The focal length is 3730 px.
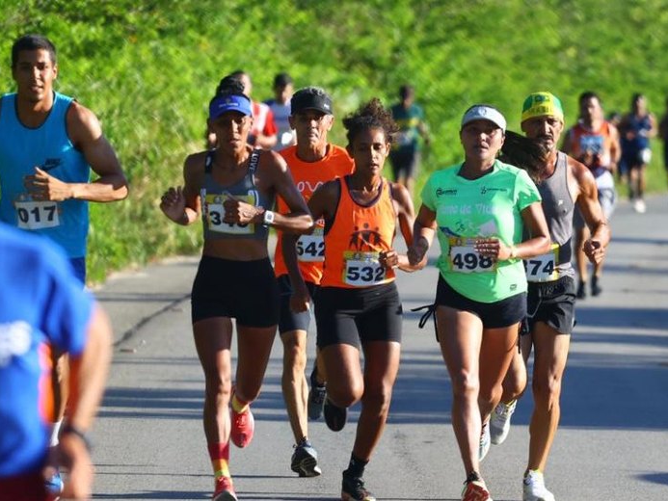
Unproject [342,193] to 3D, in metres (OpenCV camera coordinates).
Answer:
(0.04, -0.26, 17.17)

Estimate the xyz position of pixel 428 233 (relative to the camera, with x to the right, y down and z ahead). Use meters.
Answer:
(0.43, -0.08, 17.08)

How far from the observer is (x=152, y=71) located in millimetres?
39051

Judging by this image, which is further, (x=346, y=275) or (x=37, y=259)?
(x=346, y=275)

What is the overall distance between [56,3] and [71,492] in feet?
73.6

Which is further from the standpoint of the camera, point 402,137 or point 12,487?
point 402,137

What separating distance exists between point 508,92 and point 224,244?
187ft

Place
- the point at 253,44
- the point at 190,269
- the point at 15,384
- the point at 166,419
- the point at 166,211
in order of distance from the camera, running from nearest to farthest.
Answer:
1. the point at 15,384
2. the point at 166,211
3. the point at 166,419
4. the point at 190,269
5. the point at 253,44

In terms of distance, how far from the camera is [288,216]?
16.8 meters

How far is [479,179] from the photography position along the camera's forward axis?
16598mm

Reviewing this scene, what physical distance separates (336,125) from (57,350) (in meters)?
43.8

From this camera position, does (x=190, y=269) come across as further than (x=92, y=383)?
Yes

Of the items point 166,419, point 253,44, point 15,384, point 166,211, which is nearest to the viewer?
point 15,384

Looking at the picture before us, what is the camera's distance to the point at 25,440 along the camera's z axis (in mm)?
8863

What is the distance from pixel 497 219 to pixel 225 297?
1.25m

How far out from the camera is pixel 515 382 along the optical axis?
60.5 ft

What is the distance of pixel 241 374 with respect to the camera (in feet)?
56.7

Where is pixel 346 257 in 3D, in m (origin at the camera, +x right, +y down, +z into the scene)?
(0.06, 0.03, 16.91)

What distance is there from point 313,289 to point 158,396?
135 inches

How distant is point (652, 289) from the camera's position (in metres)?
37.7

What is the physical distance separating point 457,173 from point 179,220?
4.14 feet

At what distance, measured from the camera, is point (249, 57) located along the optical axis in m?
46.9

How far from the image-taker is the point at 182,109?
3930 centimetres
